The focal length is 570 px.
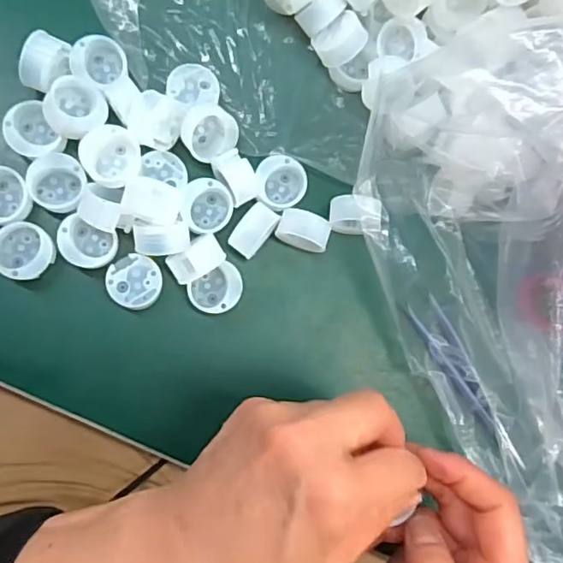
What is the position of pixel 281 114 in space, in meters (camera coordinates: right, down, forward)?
(0.000, -0.090, 0.305)

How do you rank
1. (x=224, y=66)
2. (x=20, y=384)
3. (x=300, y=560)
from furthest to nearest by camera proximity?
(x=224, y=66) → (x=20, y=384) → (x=300, y=560)

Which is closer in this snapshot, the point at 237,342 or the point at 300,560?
the point at 300,560

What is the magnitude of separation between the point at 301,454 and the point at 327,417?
0.022 metres

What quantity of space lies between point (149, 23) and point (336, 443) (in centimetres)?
23.2

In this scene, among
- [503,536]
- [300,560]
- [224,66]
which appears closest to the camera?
[300,560]

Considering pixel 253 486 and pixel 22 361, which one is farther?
pixel 22 361

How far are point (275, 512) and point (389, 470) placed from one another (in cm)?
4.6

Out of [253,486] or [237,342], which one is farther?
[237,342]

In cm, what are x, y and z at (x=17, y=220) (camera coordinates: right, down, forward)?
(-12.7, -2.9, 27.4)

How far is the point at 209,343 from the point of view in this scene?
0.295 meters

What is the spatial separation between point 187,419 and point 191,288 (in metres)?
0.069

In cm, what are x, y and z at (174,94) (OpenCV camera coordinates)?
(-5.4, -9.4, 28.5)

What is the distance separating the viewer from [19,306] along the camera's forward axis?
274mm

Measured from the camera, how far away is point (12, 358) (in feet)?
0.895

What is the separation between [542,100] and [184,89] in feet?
0.563

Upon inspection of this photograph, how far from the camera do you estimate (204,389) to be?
296 mm

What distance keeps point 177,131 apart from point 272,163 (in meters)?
0.050

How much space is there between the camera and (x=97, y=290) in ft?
0.932

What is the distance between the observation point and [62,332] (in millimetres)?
279

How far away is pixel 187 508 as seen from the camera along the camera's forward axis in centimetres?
21.3

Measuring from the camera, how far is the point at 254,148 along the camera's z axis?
0.299 metres

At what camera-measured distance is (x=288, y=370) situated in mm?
300
